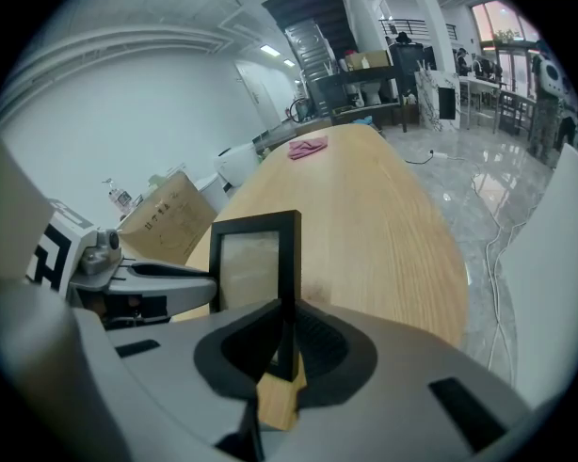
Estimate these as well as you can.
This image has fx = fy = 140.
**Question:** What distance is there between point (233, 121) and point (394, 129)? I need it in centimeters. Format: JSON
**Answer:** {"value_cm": 260.5}

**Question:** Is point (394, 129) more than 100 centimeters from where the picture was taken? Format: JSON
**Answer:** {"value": true}

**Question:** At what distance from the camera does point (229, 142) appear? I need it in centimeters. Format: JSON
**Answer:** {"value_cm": 202.7}

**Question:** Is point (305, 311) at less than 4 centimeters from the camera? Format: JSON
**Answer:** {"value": false}

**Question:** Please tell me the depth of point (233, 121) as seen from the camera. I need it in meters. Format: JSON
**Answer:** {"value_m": 2.106}

